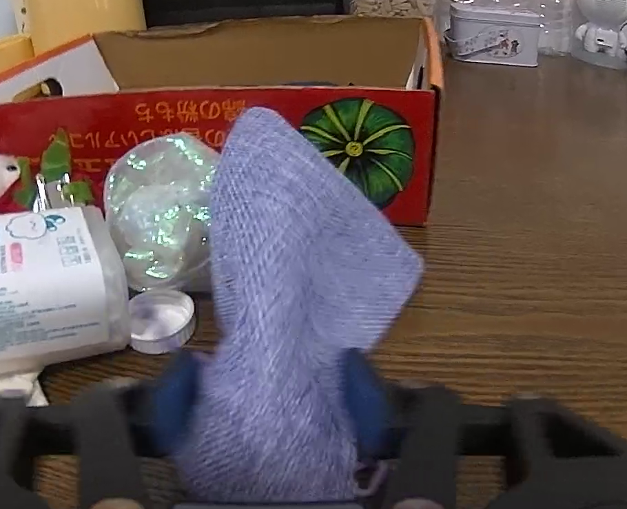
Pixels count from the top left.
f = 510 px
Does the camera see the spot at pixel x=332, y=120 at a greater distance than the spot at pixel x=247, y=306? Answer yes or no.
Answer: yes
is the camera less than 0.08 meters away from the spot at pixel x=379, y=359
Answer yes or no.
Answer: no
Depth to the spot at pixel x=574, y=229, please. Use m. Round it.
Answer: 0.25
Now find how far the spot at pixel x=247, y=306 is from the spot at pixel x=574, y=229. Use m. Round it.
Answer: 0.20
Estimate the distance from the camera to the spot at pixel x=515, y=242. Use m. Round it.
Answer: 0.24
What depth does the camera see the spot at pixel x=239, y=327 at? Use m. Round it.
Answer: 0.12
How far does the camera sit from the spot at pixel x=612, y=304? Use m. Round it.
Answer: 0.20
